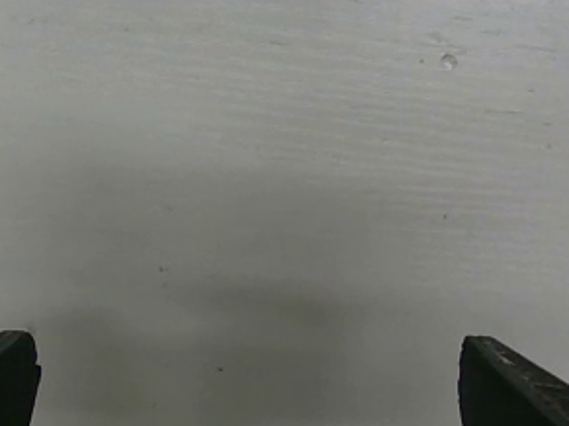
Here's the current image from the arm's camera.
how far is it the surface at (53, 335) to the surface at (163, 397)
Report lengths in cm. I'd say 3.8 cm.
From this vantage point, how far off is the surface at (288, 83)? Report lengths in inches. 8.0 in.
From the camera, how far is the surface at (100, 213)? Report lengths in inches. Maybe 8.5 in.
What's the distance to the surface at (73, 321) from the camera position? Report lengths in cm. 22.5 cm or so.
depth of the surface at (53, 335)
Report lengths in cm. Maybe 22.7 cm.
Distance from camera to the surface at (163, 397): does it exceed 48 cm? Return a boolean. False
